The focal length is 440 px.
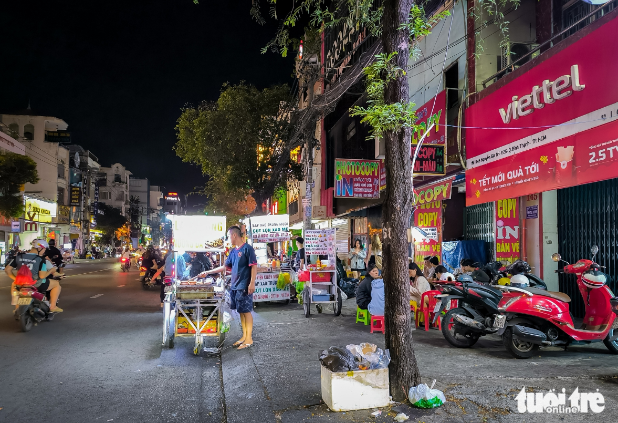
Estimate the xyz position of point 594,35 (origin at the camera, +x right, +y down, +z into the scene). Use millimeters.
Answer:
(4721, -2899, 7301)

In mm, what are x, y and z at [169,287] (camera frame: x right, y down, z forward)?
(-2784, 1513, 8836)

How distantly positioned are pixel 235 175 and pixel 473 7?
13878 millimetres

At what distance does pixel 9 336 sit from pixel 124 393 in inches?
193

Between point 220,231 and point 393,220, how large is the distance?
16.9ft

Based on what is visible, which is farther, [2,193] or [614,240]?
[2,193]

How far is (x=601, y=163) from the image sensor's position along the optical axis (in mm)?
6992

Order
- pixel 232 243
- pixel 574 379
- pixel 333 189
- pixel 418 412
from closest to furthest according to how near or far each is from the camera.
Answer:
pixel 418 412, pixel 574 379, pixel 232 243, pixel 333 189

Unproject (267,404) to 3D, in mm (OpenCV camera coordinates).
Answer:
(-440, 2045, 4688)

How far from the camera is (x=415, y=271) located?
9.33 metres

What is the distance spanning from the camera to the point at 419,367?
5.82 m

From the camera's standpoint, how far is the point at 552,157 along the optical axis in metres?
8.21

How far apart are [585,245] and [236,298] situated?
23.4 feet

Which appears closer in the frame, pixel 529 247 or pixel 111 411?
pixel 111 411

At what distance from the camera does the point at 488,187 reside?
10.1 m

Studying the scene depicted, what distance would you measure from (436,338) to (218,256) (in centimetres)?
1672

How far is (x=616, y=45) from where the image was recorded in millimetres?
6859

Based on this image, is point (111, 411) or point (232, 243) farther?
point (232, 243)

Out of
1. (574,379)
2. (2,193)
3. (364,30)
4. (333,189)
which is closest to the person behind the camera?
(574,379)

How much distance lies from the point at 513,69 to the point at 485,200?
317 centimetres

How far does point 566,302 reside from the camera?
666 cm

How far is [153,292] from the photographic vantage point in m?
16.7

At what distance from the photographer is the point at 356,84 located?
1889 cm
